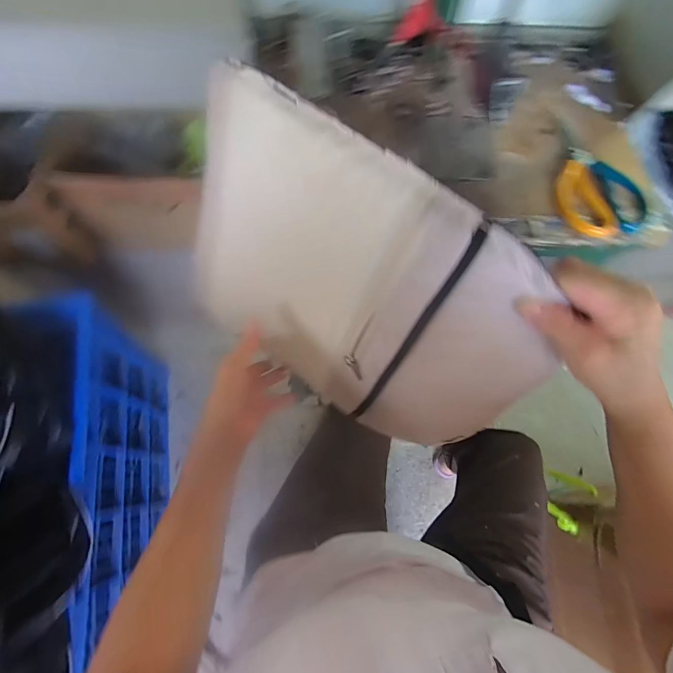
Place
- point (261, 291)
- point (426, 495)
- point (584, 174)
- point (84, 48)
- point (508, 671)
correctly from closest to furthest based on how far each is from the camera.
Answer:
1. point (508, 671)
2. point (261, 291)
3. point (584, 174)
4. point (426, 495)
5. point (84, 48)

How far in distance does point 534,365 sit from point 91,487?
715mm

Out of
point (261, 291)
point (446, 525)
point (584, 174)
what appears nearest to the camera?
point (261, 291)

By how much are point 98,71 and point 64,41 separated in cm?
10.2

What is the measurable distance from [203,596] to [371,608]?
136 mm

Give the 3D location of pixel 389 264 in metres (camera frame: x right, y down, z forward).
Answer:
(0.040, -0.054, 0.266)

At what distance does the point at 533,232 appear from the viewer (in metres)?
0.40

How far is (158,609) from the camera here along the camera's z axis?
26.1 cm

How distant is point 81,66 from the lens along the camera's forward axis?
115.9 centimetres

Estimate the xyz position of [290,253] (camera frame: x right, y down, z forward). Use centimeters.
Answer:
(-4.3, -7.7, 32.7)

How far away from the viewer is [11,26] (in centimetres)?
101.1

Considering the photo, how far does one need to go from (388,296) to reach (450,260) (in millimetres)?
55

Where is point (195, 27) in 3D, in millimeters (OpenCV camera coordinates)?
(-510, -1115, 1274)

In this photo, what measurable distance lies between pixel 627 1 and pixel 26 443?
1.07 meters

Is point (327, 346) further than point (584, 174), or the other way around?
point (584, 174)

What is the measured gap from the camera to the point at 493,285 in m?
0.25

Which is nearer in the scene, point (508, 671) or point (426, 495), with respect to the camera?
point (508, 671)

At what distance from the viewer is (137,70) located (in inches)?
49.49

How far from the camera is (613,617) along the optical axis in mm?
471

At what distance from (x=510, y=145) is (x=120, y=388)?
86.9 cm

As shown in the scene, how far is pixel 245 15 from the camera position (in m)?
0.46

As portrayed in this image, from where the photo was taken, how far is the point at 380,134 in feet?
1.45
